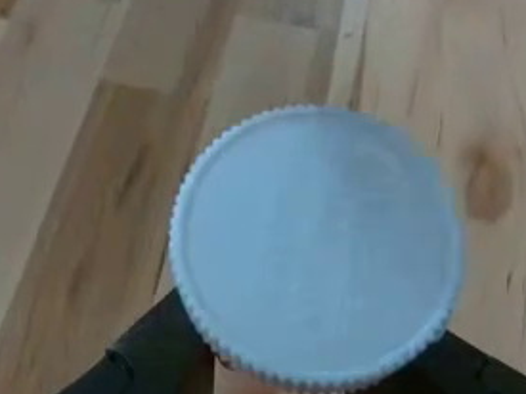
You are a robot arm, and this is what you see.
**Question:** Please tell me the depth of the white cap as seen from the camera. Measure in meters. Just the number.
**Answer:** 0.070

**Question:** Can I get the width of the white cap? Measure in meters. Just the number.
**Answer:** 0.032

